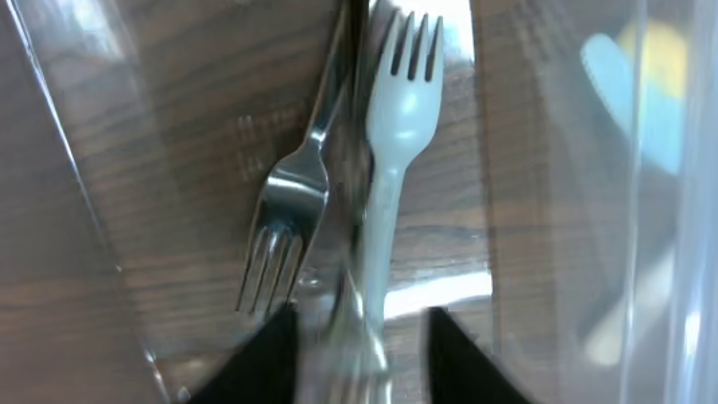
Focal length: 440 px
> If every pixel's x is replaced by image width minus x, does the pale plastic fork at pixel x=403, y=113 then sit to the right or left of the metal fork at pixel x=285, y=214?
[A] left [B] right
A
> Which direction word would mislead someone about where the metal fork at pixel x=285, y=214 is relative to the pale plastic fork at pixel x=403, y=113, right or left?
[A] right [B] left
A
